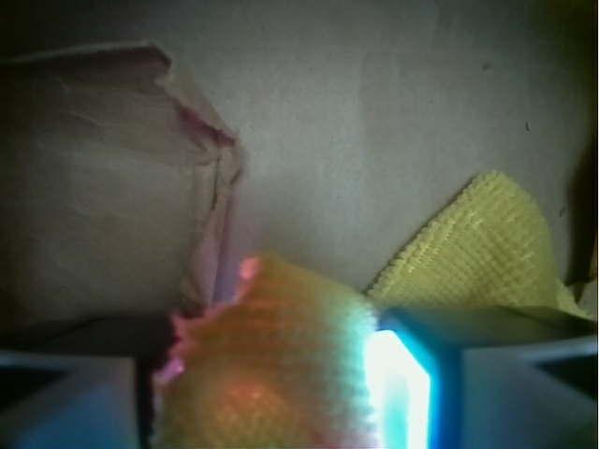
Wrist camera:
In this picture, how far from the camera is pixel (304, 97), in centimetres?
9.0 cm
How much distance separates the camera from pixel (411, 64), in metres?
0.093 m
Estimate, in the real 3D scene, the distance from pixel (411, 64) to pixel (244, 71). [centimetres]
5.1 cm
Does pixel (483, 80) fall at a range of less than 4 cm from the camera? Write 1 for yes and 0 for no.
0
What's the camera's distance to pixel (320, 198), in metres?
0.091 m
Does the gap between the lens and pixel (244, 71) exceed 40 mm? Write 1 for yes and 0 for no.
1
